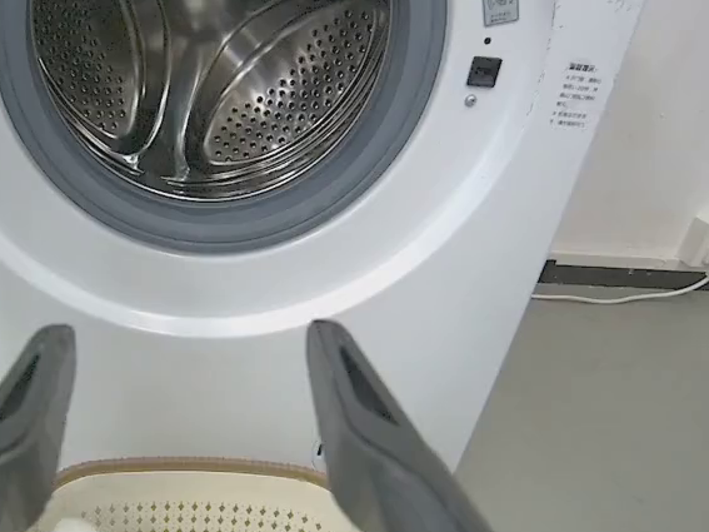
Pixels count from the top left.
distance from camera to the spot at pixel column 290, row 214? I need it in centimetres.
53.0 cm
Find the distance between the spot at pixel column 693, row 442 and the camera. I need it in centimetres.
95.2 cm
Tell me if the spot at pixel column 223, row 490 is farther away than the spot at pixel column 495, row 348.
no
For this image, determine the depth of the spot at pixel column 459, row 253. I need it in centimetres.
56.2 cm
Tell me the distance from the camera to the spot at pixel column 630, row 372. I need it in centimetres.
107.8 cm
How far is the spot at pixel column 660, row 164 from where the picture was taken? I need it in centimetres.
122.1 cm
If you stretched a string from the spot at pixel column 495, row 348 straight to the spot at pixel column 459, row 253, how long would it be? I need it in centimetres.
11.8 cm
